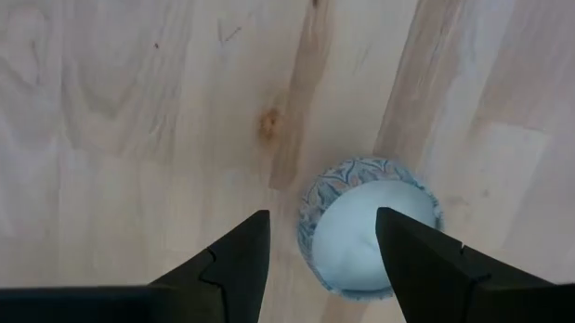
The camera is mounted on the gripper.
From where this photo was taken, how far away is the spot at pixel (368,231)?
Answer:
13.2 centimeters
From where this photo was taken, how far away is the spot at pixel (98,118)?
Answer:
13.6 centimeters
From where this photo was taken, how far away is the spot at pixel (400,187)?
Answer:
12.7 centimeters
